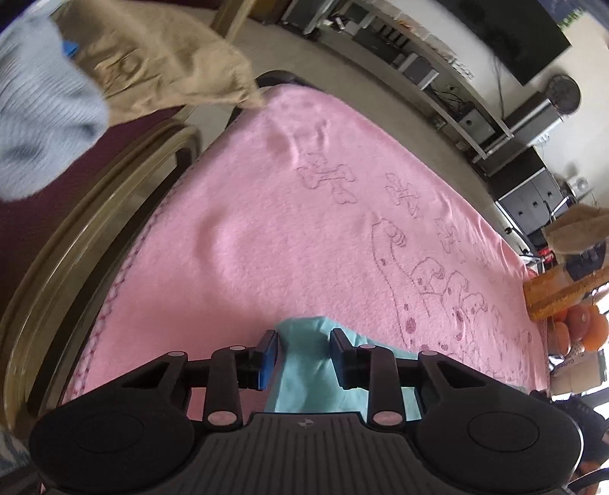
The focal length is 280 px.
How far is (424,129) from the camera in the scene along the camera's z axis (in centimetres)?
170.6

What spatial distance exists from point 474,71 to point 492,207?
3.537 feet

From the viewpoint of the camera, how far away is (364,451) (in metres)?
0.05

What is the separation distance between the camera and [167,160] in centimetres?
18.6

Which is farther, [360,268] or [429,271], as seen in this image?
[429,271]

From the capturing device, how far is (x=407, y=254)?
0.895 feet

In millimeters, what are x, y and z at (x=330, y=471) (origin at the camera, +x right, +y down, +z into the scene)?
(5, 39, 44)

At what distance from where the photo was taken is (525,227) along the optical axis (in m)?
1.94

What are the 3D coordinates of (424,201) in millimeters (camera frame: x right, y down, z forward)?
(156, -89, 343)

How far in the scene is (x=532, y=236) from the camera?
1945 mm

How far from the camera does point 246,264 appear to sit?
179 mm

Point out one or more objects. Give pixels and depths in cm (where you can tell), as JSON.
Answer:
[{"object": "tan cloth", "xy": [160, 57], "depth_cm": 12.5}, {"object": "juice bottle", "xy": [563, 293]}, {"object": "soft teal cloth", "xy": [308, 369], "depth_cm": 14.5}, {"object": "fuzzy light blue knit", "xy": [38, 114]}]

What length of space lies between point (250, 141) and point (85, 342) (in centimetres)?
20.3

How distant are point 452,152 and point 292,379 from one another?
2.23m

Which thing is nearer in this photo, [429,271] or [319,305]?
[319,305]

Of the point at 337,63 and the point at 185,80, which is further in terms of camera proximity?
the point at 337,63

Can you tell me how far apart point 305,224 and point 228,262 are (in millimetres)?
74

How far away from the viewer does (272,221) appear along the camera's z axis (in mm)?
204
